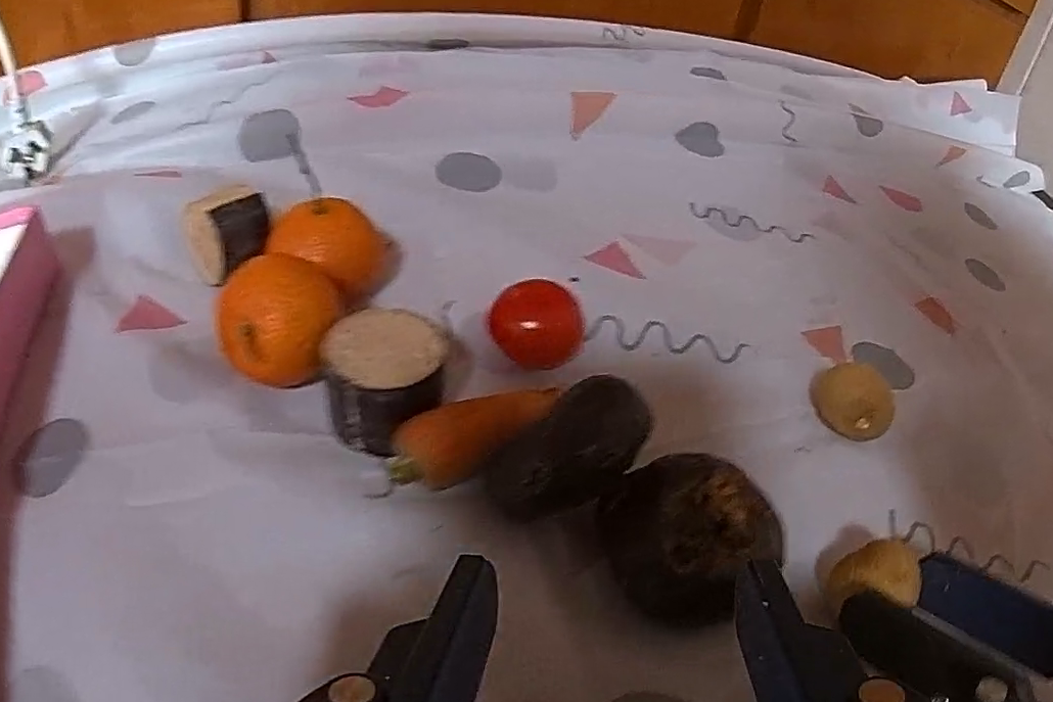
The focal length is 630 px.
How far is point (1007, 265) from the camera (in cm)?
36.2
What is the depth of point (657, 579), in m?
0.142
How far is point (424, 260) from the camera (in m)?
0.227
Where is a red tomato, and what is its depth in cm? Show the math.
Pixel: (536, 322)
Edge pixels: (488, 324), (583, 324)
Size in pixels = 583 - 488 = 95 px
Actual size: about 3.0 cm
Depth = focal length * actual size / size in pixels = 630 * 3.0 / 95 = 19.9 cm
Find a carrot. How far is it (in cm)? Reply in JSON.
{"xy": [440, 447], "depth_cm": 15.2}
